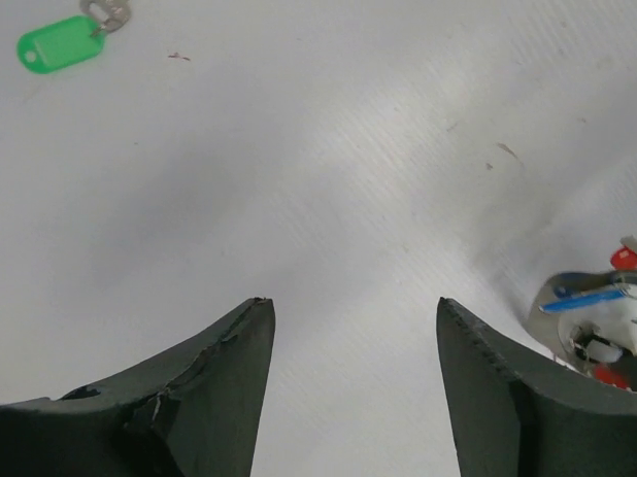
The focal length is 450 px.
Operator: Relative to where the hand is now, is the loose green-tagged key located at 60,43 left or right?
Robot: Left, I think.
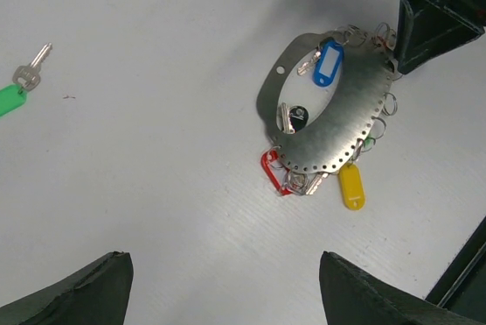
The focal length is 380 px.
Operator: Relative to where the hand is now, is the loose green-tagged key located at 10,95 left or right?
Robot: Left, I think.
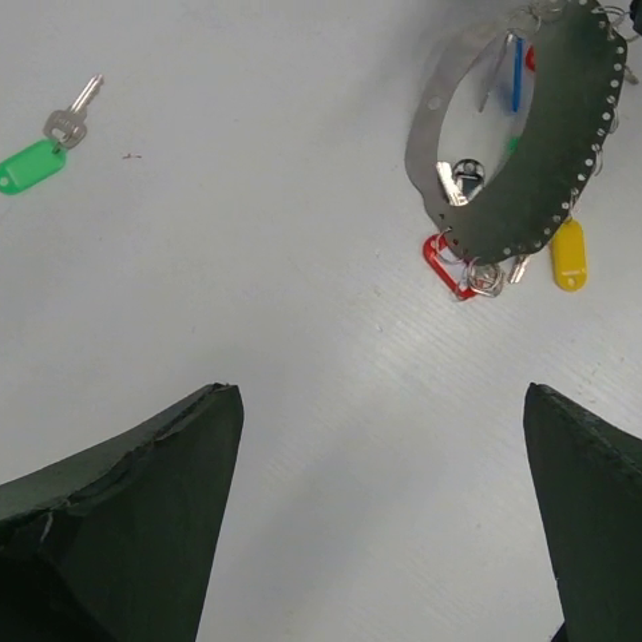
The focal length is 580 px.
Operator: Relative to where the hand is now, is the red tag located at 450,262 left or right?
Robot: Right, I think.
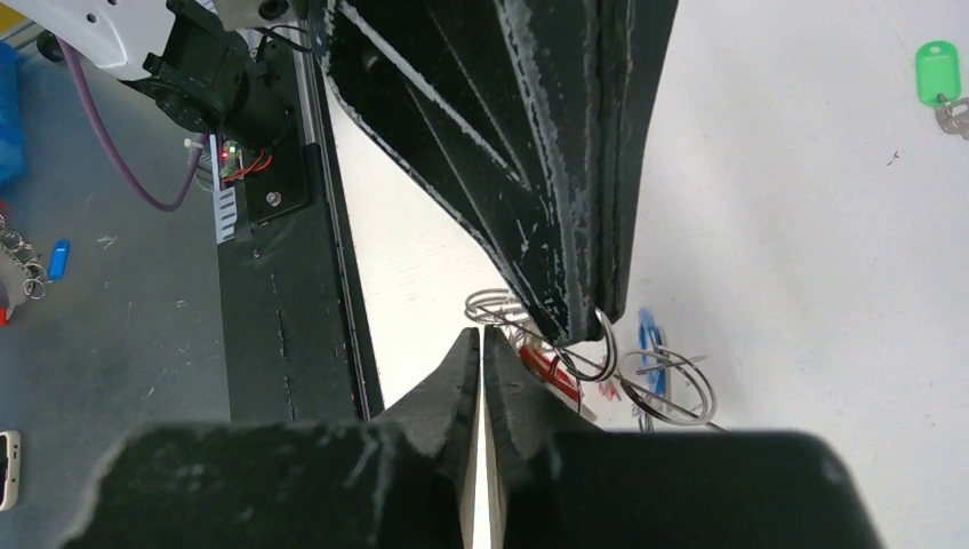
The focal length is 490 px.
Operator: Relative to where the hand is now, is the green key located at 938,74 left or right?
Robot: Right, I think.
